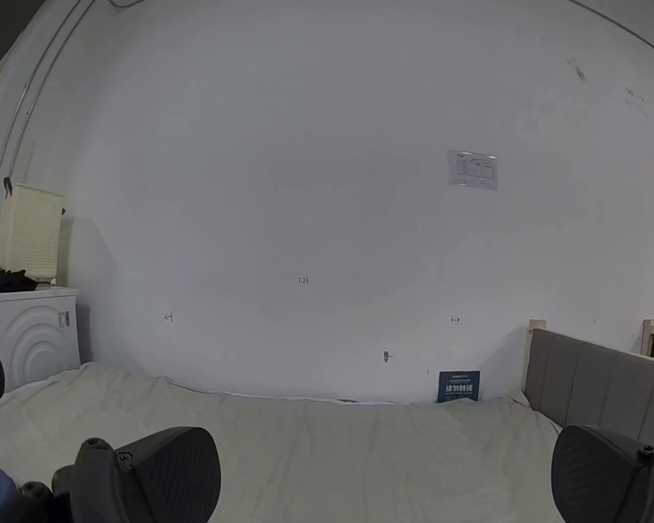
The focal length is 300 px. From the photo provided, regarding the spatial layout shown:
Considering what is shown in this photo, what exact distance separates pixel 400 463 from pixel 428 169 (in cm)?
107.5

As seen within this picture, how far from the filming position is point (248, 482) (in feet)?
1.747

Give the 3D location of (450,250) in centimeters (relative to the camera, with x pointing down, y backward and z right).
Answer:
(-4.8, -110.7, 48.8)

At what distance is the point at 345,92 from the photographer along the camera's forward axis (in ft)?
4.005

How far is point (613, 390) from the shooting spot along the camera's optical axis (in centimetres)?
44.1

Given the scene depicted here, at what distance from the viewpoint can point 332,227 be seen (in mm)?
1180

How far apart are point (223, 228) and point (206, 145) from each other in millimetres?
430

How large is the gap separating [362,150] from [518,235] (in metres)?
0.757

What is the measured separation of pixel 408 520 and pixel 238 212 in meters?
1.208

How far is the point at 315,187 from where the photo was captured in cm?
120.3

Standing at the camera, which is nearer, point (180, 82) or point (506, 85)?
point (506, 85)

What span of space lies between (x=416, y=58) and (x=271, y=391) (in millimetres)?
1663

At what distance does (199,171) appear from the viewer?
1.289 m

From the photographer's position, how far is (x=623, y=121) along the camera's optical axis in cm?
99.6

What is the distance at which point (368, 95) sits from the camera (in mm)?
1205

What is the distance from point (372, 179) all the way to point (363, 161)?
0.091 metres

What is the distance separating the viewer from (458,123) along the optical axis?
1.140 meters

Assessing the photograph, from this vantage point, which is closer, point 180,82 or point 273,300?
point 273,300

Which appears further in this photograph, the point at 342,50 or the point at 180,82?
the point at 180,82

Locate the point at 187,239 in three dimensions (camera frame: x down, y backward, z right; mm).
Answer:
(-104, -1269, -635)

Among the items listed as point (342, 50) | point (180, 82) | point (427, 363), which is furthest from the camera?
point (180, 82)

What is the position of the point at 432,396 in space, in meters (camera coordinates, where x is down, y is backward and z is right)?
(0.554, -1.066, 0.416)

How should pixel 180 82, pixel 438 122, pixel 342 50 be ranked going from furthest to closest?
pixel 180 82, pixel 342 50, pixel 438 122
